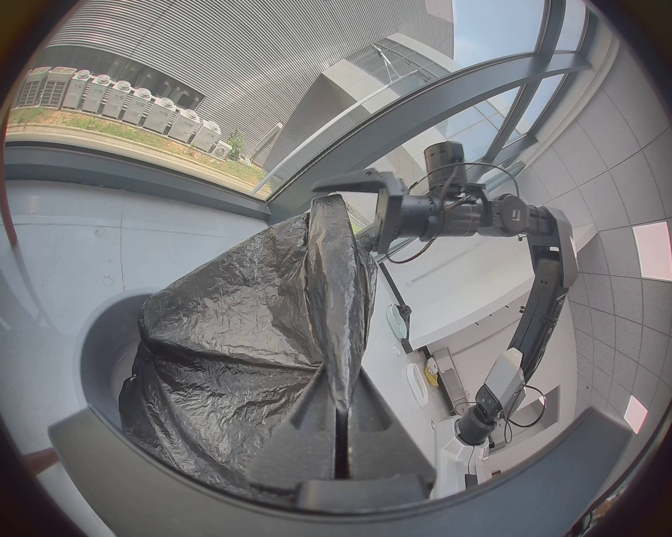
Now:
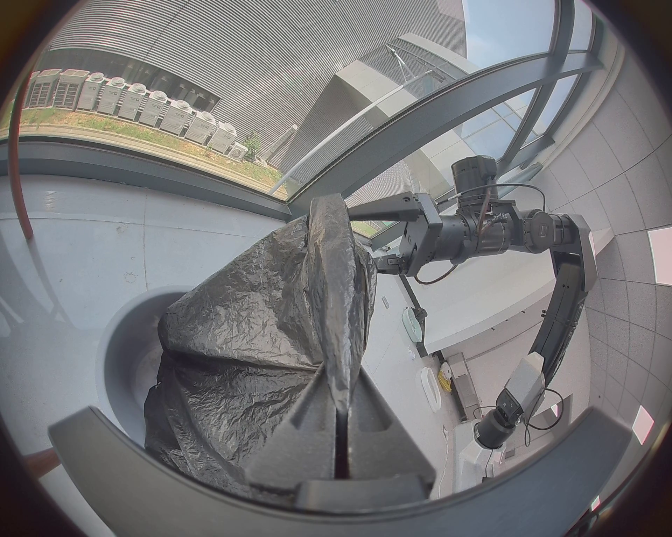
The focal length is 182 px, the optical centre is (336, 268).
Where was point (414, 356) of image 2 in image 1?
[399, 353]
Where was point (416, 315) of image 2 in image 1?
[400, 312]
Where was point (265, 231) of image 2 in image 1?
[246, 231]
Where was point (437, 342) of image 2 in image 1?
[422, 338]
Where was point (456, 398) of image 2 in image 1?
[444, 392]
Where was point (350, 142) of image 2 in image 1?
[329, 140]
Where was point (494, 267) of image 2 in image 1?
[477, 264]
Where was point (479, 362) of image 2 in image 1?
[465, 356]
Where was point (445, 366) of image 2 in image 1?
[431, 361]
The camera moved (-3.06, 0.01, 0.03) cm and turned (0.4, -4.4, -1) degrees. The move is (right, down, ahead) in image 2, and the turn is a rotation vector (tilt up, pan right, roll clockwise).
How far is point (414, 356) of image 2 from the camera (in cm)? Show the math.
Same point in image 1: (399, 353)
Lens distortion: too large to triangulate
Depth by eye ≈ 163.2 cm
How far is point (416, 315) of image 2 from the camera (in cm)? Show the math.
Same point in image 1: (400, 312)
Lens distortion: small
Corrected for the turn = (400, 312) rotated by (-0.4, 4.4, 1) degrees = (415, 316)
Parallax in x = 415 - 416 = -1 px, too small to triangulate
Depth by eye ≈ 217.3 cm
